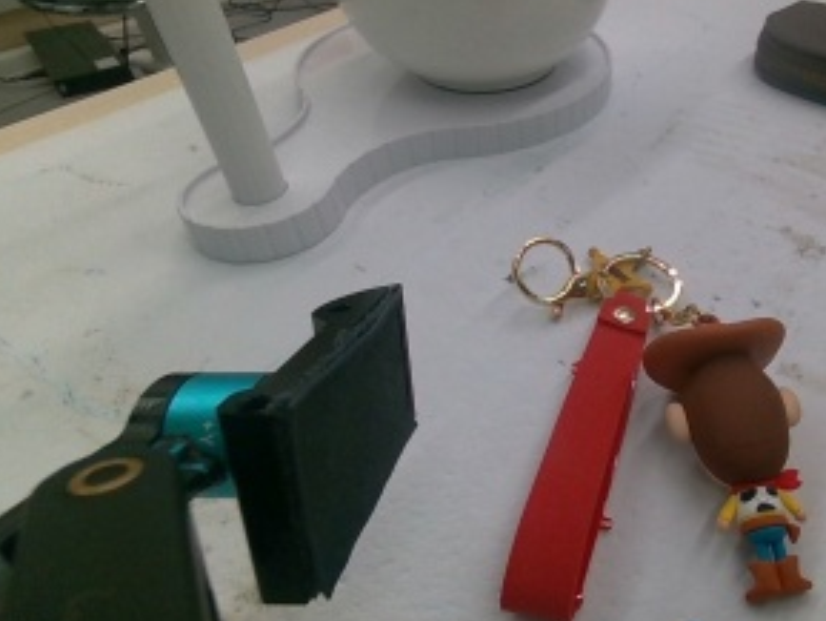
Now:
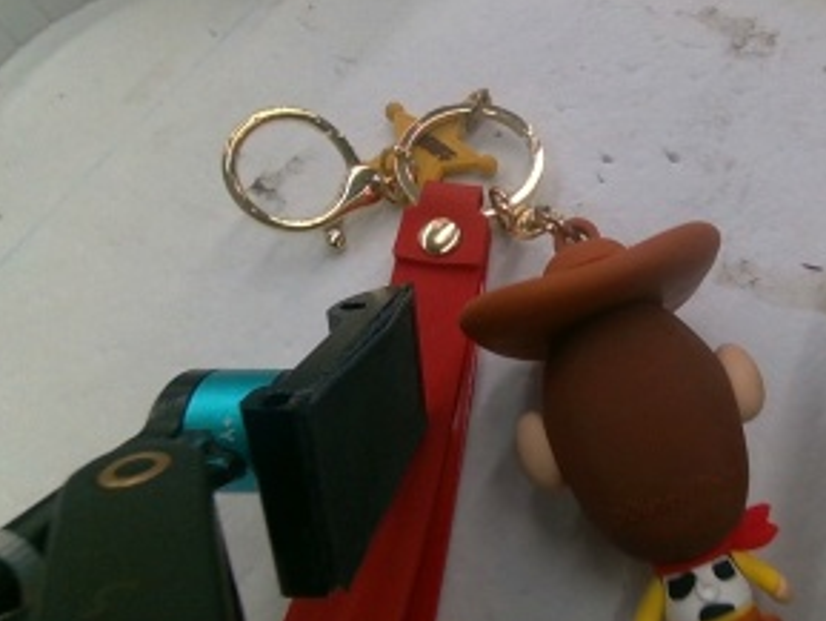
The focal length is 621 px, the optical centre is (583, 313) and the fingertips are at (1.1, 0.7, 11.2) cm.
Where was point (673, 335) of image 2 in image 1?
[756, 372]
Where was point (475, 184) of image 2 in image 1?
[640, 296]
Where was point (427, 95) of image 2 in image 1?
[612, 247]
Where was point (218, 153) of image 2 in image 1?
[489, 256]
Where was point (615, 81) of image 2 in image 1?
[725, 258]
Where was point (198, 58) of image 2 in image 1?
[476, 205]
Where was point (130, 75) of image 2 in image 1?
[436, 208]
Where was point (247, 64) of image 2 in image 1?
[505, 213]
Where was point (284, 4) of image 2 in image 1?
[528, 184]
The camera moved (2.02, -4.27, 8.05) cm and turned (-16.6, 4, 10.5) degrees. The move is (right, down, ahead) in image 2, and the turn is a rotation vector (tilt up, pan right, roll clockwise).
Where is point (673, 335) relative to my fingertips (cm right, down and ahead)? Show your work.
Same point in image 1: (756, 372)
Lens distortion: small
Corrected for the turn = (756, 372) rotated by (16.6, -4, -10.5) degrees = (704, 163)
Shift in y = 163 − 335 = -172 px
Pixels from centre = 163 − 313 = -150 px
Depth = (focal length × move down − pixels from centre × move ahead) ÷ shift = (621 × (-4.27) − (-150) × 8.05) ÷ (-172) = (-2651.67 − (-1207.5)) ÷ (-172) = -1444.17 ÷ (-172) = 8.4 cm
Right of the camera = (x − centre x) × depth ÷ focal length = (673 − 583) × 8.4 ÷ 621 = 1.2 cm
Down from the camera = (y − centre y) × depth ÷ focal length = (335 − 313) × 8.4 ÷ 621 = 0.3 cm
Offset = (right, down, depth) − fingertips = (1.2, 0.3, 8.4) − (1.1, 0.7, 11.2) = (0.1, -0.4, -2.8) cm
Between the fingers? maybe
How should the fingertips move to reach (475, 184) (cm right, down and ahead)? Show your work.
Same point in image 1: (640, 296)
Lens distortion: small
Corrected for the turn = (640, 296) rotated by (16.6, -4, -10.5) degrees = (577, 104)
Shift in x = 577 − 475 = 102 px
Pixels from centre = 577 − 583 = -6 px
Depth = (focal length × move right − pixels from centre × move ahead) ÷ shift = (621 × 2.02 − (-6) × 8.05) ÷ 102 = (1254.42 − (-48.3)) ÷ 102 = 1302.72 ÷ 102 = 12.8 cm
Right of the camera = (x − centre x) × depth ÷ focal length = (475 − 583) × 12.8 ÷ 621 = -2.2 cm
Down from the camera = (y − centre y) × depth ÷ focal length = (184 − 313) × 12.8 ÷ 621 = -2.7 cm
Offset = (right, down, depth) − fingertips = (-2.2, -2.7, 12.8) − (1.1, 0.7, 11.2) = (-3.3, -3.4, 1.6) cm
Between the fingers? no
